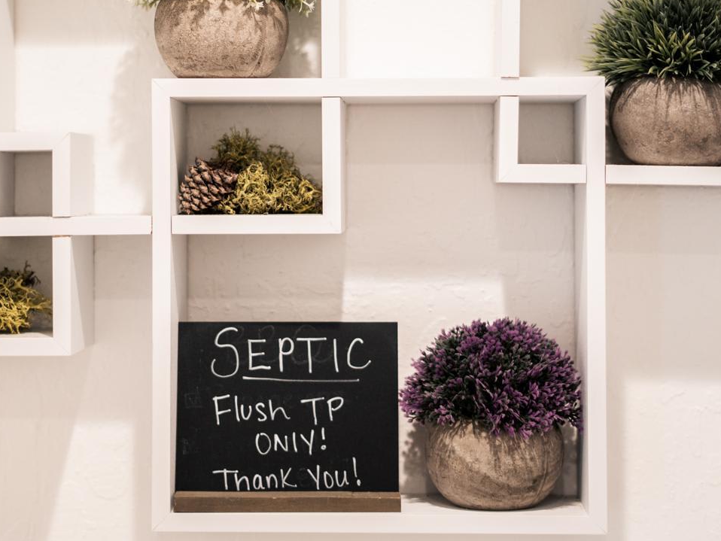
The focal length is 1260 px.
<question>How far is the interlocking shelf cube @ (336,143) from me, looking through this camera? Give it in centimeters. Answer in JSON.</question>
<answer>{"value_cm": 85.5}</answer>
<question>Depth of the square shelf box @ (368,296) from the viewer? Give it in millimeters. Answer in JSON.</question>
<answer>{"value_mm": 937}</answer>
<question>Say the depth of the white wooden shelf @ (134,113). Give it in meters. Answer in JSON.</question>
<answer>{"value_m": 0.952}</answer>
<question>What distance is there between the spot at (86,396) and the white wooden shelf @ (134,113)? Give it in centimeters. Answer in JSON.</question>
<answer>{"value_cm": 21.5}</answer>
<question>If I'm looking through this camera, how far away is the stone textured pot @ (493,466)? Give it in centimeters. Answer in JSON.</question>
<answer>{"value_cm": 84.9}</answer>
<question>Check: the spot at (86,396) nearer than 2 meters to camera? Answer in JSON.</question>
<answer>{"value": true}</answer>
